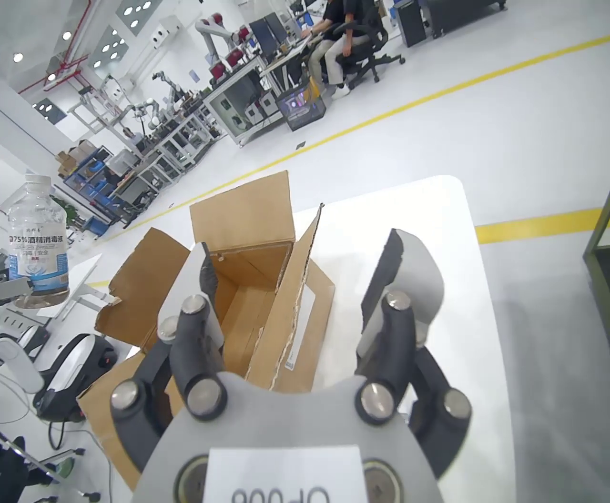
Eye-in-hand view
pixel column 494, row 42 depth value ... 176 centimetres
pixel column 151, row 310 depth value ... 47 centimetres
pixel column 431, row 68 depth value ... 203 centimetres
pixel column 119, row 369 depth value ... 40 centimetres
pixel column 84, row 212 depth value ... 485 centimetres
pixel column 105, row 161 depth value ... 479 centimetres
